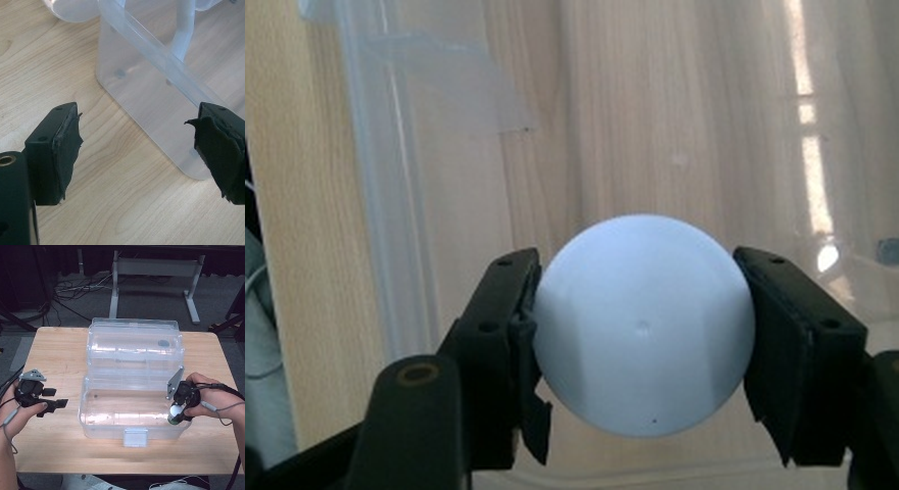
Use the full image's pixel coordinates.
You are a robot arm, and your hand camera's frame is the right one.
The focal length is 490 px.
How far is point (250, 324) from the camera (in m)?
0.211
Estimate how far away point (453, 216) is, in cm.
19.2
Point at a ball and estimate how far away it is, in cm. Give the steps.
Location: (636, 338)
Edges: (644, 216), (644, 437)
Apparent span = 437 - 216 = 221 px
Physical span ≈ 3.9 cm
Depth = focal length · physical span / apparent span = 490 · 3.9 / 221 = 8.6 cm
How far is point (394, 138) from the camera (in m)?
0.190
